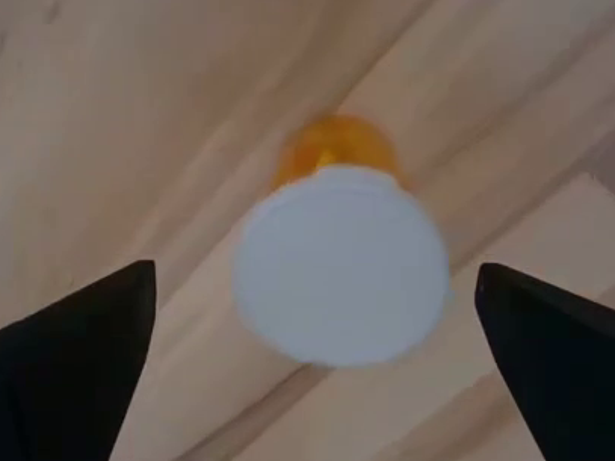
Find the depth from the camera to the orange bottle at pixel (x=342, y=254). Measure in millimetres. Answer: 99 millimetres.
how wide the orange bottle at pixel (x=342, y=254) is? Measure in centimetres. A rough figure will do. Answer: 4 centimetres.
